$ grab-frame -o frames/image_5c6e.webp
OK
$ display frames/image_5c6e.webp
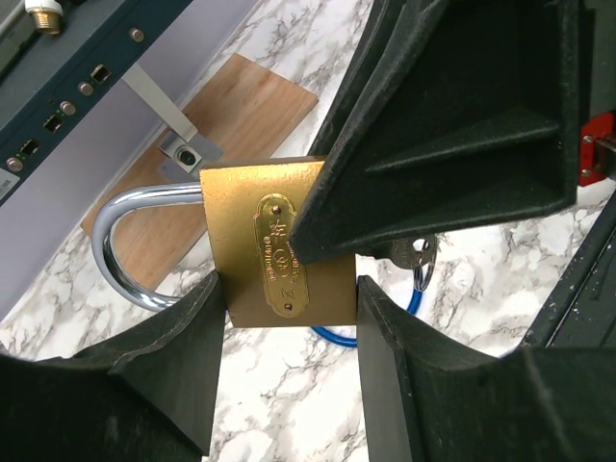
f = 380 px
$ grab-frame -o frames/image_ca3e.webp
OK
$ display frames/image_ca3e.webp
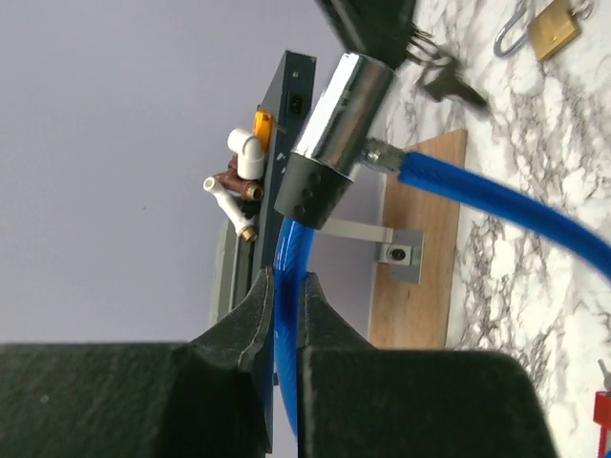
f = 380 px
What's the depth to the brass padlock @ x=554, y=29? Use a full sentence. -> From the look of it, the brass padlock @ x=554, y=29 is 47.5 centimetres from the camera.
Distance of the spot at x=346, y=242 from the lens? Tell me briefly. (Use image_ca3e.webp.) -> The spot at x=346, y=242 sits 84.0 centimetres from the camera.
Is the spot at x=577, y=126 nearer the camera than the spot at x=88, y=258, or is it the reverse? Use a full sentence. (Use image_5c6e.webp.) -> Comparing the spot at x=577, y=126 and the spot at x=88, y=258, the smaller distance from the camera belongs to the spot at x=577, y=126.
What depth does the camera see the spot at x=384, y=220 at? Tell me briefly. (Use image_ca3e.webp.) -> The spot at x=384, y=220 sits 81.1 centimetres from the camera.
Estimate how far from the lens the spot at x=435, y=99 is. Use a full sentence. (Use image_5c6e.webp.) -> The estimated depth of the spot at x=435, y=99 from the camera is 9.6 centimetres.
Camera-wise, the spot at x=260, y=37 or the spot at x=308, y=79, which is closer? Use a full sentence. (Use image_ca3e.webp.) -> Looking at the spot at x=260, y=37 and the spot at x=308, y=79, what sits nearer the lens is the spot at x=308, y=79.
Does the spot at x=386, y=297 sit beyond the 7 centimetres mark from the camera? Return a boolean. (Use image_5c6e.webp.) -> true
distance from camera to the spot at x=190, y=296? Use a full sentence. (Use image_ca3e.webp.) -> Looking through the camera, the spot at x=190, y=296 is about 71.4 centimetres away.
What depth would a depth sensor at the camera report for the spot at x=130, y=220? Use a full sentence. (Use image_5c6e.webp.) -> The camera is separated from the spot at x=130, y=220 by 66.2 centimetres.
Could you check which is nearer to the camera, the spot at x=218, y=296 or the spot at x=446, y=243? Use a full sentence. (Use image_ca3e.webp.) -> Of the two, the spot at x=218, y=296 and the spot at x=446, y=243, the one nearest the camera is the spot at x=218, y=296.
